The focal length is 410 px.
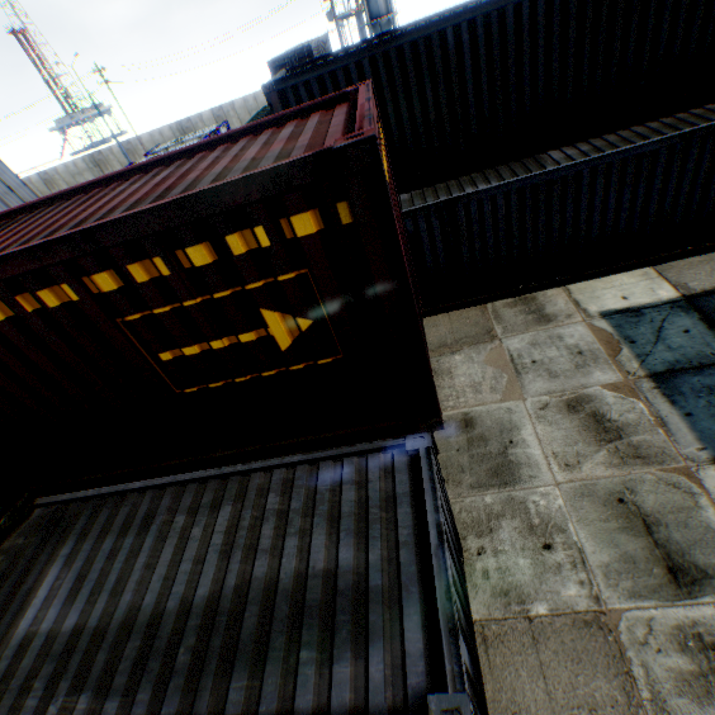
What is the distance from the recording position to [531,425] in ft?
25.2

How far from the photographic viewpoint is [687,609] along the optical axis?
16.5ft

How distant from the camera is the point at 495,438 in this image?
771 centimetres

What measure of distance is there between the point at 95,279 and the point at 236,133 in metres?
2.58

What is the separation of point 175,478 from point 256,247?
3.40m

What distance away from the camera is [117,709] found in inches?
134

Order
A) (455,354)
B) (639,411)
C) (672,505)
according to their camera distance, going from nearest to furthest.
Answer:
(672,505) → (639,411) → (455,354)

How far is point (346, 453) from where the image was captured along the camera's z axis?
4656 mm

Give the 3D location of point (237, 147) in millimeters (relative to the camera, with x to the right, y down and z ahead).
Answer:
(-1316, -2295, 4533)

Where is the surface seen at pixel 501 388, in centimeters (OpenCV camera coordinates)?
(305, 68, 858)

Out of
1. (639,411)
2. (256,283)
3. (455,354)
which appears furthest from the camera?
(455,354)

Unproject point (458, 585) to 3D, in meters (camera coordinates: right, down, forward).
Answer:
(1.03, 2.33, 4.07)

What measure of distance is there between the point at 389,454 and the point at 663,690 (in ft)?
13.7

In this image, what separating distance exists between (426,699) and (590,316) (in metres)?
8.87

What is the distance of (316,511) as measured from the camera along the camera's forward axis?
429cm

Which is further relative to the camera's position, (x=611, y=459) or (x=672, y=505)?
(x=611, y=459)

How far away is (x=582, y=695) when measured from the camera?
471 cm

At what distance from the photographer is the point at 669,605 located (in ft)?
16.7

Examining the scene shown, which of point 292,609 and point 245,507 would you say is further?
point 245,507

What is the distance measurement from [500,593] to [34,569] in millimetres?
6053

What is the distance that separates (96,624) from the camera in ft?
13.2

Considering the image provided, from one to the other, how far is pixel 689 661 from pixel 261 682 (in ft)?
16.4

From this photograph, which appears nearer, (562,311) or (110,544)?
(110,544)
